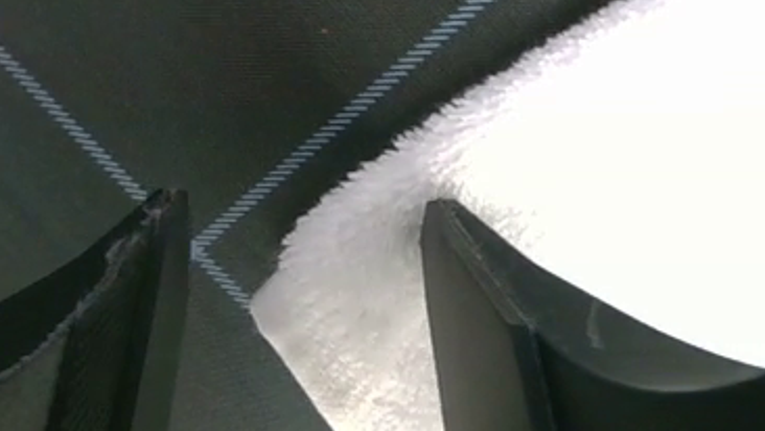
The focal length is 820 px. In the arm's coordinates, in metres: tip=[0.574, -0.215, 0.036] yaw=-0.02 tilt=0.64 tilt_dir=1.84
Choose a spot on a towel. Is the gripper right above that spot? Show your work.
Towel: pixel (747, 155)
Going straight down, the gripper lands at: (321, 182)
Error right in the image ≈ 0.077 m
Error up in the image ≈ 0.013 m
Image right, in the arm's axes = (cos(yaw), sin(yaw)) = (cos(-0.02), sin(-0.02)) = (1.000, -0.020)
Image up, in the arm's axes = (-sin(yaw), cos(yaw)) = (0.020, 1.000)
Move = error right × image right + error up × image up = 0.077 × (1.000, -0.020) + 0.013 × (0.020, 1.000) = (0.077, 0.011) m
Target = tip + move = (0.574, -0.215) + (0.077, 0.011) = (0.651, -0.204) m
Length of the move = √(0.077² + 0.011²) = 0.078 m
Lined up (within 0.02 m)? 0.078 ≥ 0.02, so no
